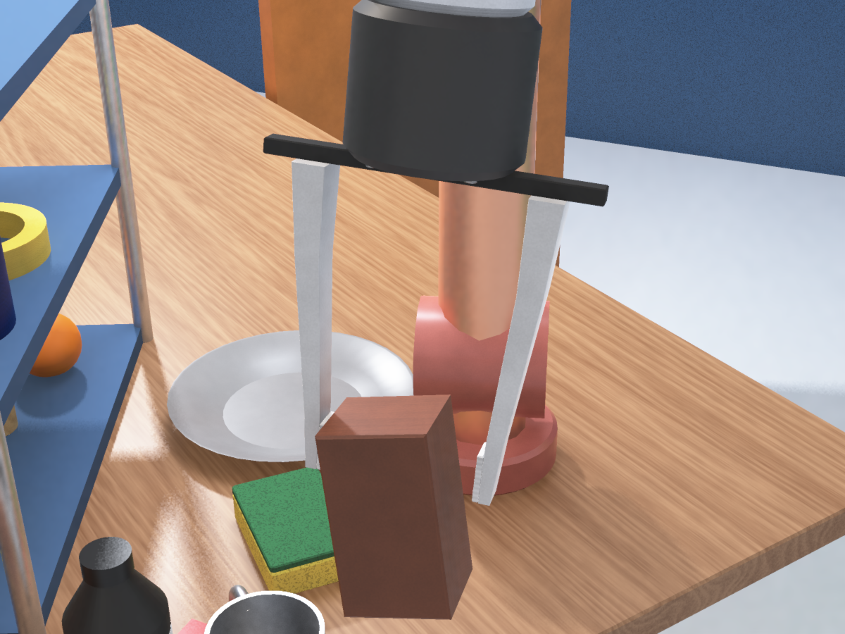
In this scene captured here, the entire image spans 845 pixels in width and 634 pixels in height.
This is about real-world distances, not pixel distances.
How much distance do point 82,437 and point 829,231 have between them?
2.505 meters

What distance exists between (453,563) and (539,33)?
0.655ft

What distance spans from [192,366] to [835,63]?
2681 mm

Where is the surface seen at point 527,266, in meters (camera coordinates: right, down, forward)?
(0.036, -0.017, 0.423)

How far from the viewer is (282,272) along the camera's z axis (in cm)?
136.8

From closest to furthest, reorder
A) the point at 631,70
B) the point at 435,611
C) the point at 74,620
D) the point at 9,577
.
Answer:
the point at 435,611
the point at 74,620
the point at 9,577
the point at 631,70

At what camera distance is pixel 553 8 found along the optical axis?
2.129m

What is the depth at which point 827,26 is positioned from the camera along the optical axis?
3.314 metres

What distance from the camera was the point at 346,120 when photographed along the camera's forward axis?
416mm

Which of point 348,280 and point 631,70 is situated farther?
point 631,70

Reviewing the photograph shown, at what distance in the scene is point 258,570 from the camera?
0.924 m

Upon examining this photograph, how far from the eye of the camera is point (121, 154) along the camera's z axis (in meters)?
1.137

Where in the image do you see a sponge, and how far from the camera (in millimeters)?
(287, 530), 916 millimeters

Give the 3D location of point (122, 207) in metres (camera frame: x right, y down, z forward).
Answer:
(-0.283, -0.103, 1.161)

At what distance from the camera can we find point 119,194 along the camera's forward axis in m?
1.155

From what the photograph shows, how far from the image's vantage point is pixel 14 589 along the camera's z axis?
2.670 feet

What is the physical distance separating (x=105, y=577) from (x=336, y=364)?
490 mm

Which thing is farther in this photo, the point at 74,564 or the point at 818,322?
the point at 818,322
